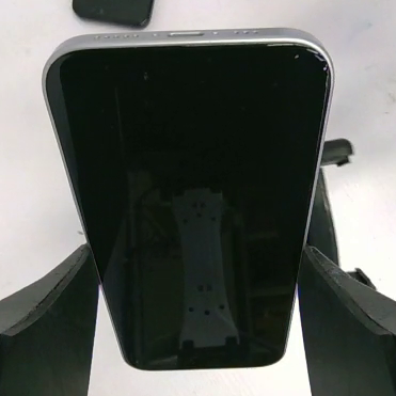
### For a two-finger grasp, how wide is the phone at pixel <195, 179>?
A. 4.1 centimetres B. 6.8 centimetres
B.

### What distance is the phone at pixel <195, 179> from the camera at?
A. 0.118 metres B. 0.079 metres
A.

